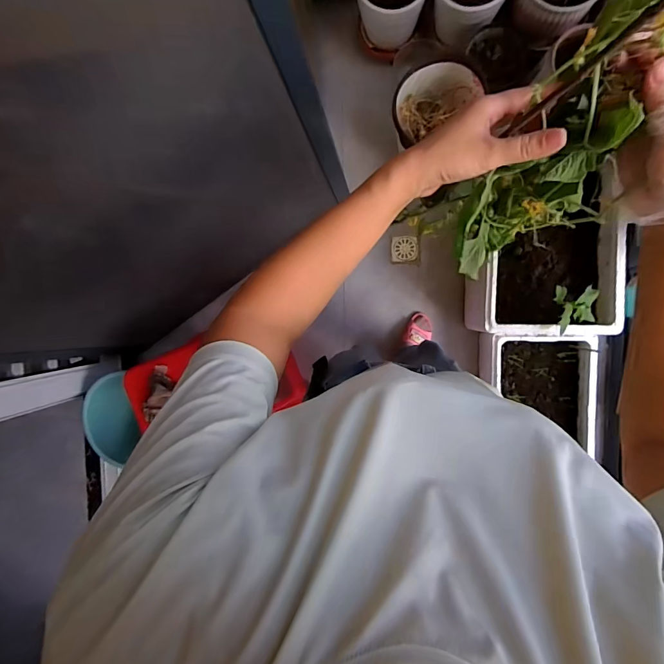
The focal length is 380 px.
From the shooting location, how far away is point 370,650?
0.526 ft

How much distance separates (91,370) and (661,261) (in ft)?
5.08

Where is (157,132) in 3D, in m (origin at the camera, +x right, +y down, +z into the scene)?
(-0.605, -0.692, 1.310)

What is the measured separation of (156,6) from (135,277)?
948 millimetres

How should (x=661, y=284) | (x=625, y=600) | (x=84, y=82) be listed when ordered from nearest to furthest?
(x=625, y=600) → (x=661, y=284) → (x=84, y=82)

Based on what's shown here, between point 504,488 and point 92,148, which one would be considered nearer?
point 504,488

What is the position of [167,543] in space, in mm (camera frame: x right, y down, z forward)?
(-81, 104, 185)

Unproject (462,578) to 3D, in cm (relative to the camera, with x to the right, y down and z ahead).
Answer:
(6.6, 12.4, 18.9)

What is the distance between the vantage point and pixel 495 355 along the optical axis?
1182 millimetres

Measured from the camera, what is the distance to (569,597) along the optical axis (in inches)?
7.17

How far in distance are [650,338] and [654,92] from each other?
0.604ft

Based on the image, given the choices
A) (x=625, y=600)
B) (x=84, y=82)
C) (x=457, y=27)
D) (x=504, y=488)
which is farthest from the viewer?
(x=457, y=27)

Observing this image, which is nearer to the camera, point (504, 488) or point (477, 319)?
point (504, 488)

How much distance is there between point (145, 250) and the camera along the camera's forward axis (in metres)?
1.36

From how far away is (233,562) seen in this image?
0.18m

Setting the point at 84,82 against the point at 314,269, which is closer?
the point at 314,269

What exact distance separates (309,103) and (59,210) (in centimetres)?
73.7

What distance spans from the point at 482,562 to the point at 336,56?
4.838ft

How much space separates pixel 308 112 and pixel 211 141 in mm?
907

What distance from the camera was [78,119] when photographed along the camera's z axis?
3.463ft

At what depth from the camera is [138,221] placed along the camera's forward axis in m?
1.30

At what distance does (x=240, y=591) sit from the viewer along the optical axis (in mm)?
177

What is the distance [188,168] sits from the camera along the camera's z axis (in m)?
1.44
